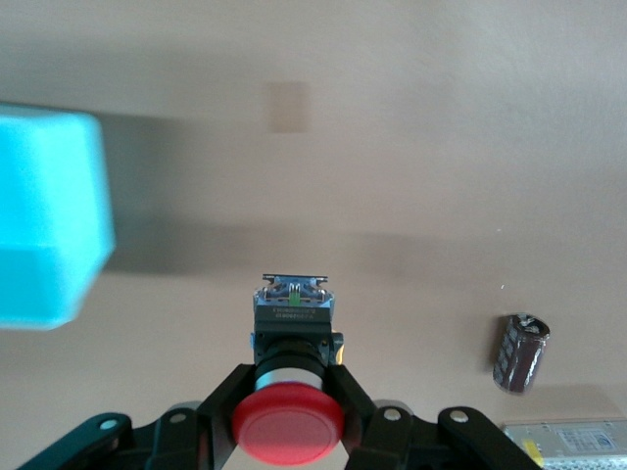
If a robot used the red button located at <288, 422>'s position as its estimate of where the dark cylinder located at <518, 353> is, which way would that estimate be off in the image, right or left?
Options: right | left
left

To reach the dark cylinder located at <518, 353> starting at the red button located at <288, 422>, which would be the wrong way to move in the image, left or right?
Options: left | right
left

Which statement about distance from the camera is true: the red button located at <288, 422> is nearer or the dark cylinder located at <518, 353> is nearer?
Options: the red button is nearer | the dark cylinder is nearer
the red button is nearer

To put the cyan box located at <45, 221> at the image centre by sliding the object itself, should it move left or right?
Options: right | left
right

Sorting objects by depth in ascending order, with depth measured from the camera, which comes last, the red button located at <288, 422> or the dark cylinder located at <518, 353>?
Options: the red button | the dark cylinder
the dark cylinder

